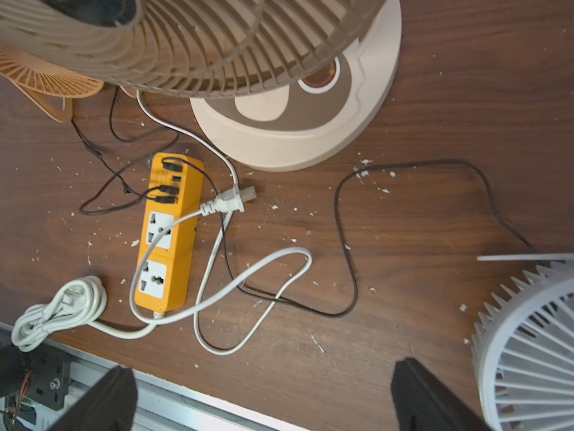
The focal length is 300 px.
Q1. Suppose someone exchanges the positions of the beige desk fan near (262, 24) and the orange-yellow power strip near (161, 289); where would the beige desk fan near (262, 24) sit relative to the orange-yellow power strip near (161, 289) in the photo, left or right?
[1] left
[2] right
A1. 1

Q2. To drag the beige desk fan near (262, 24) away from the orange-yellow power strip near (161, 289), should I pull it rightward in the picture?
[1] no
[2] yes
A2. 2

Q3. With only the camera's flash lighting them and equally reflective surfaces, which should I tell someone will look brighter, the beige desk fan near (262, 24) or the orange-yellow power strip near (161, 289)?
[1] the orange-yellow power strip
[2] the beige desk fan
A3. 2

